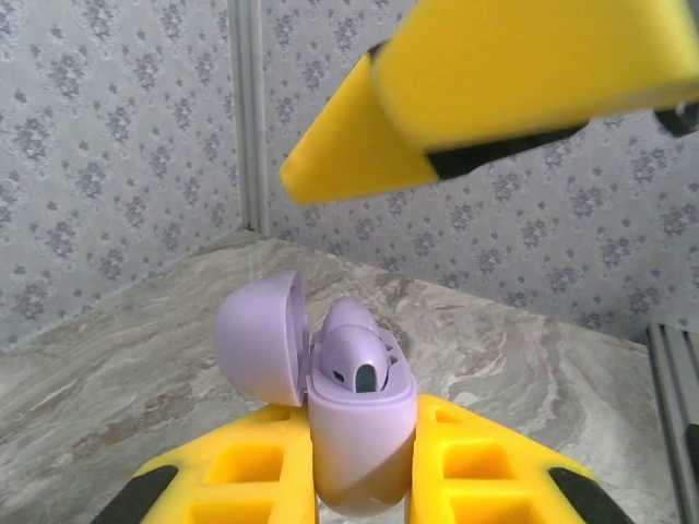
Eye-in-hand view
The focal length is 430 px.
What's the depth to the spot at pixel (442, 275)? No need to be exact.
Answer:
Around 79 cm
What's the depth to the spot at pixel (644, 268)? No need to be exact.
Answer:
Around 62 cm
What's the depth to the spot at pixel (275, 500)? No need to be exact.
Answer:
Around 6 cm
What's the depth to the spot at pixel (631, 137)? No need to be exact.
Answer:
Around 57 cm
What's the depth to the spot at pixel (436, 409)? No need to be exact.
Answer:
Around 8 cm
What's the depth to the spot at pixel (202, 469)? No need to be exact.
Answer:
Around 6 cm
